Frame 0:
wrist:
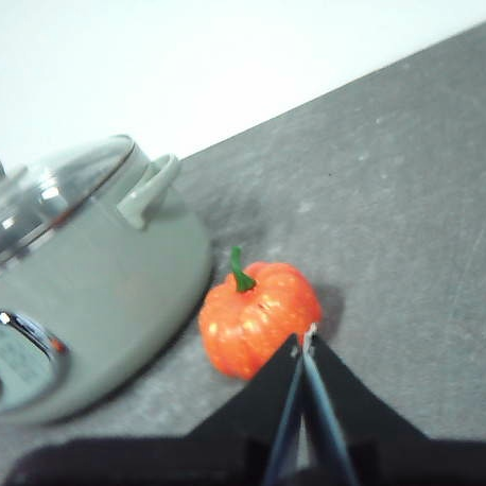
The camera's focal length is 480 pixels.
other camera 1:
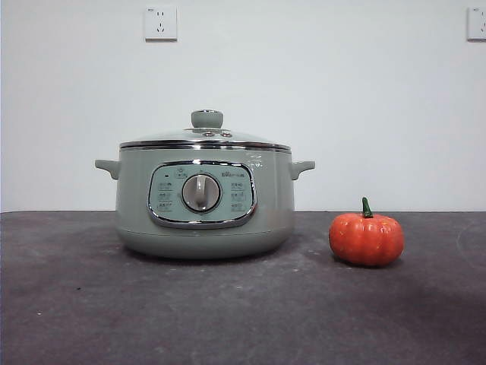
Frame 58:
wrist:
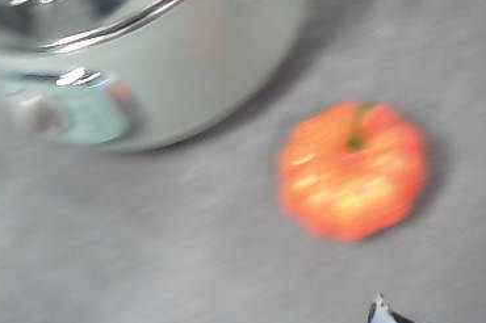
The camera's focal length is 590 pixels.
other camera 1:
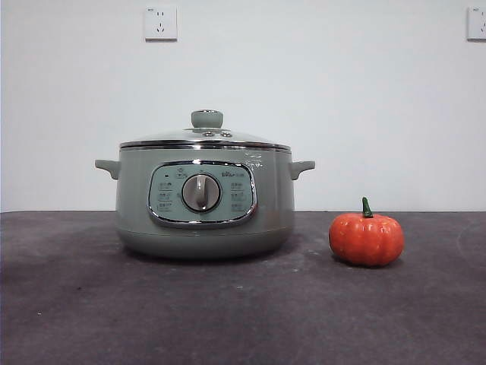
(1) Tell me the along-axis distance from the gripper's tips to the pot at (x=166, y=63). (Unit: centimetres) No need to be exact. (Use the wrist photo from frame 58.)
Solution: 25cm.
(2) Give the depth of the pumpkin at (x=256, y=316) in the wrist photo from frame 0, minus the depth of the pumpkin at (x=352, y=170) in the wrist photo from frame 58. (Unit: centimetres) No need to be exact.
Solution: -5cm.
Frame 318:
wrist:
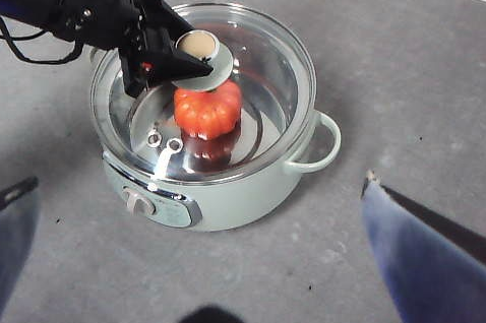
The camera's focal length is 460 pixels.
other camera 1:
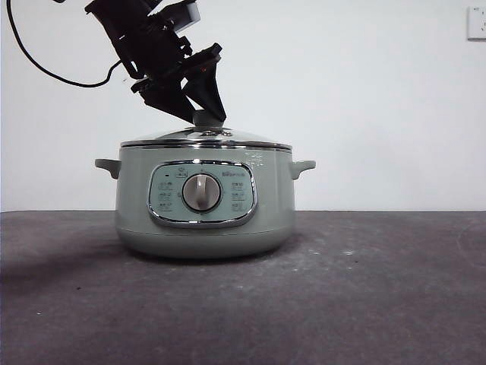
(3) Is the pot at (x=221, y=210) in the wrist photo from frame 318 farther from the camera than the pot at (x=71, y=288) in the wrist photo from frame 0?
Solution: Yes.
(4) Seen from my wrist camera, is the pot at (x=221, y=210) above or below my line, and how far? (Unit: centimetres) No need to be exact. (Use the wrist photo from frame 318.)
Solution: Down: 20cm.
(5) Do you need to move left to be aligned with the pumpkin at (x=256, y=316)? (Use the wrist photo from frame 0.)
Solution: Yes.
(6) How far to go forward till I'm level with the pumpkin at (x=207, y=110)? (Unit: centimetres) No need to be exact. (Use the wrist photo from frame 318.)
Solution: 35cm.
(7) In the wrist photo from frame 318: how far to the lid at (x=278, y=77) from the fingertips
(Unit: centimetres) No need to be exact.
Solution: 41cm.
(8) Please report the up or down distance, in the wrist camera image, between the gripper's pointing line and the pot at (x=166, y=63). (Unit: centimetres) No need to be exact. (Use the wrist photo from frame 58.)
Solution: Up: 2cm.
